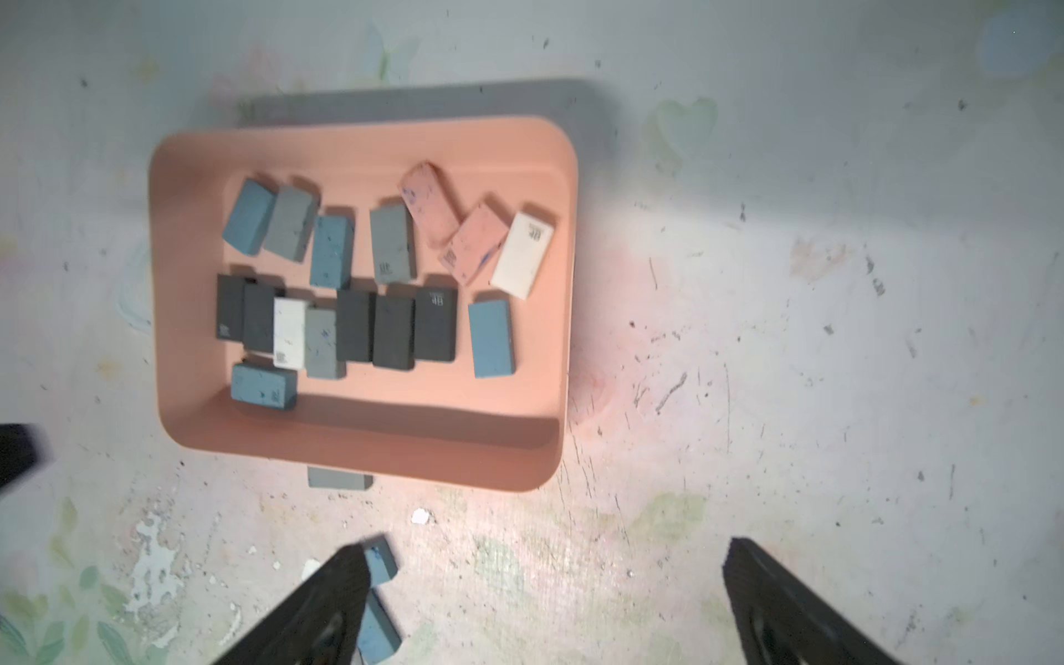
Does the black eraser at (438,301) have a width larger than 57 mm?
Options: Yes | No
No
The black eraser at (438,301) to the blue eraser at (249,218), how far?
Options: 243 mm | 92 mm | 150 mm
150 mm
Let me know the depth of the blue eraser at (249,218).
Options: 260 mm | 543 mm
260 mm
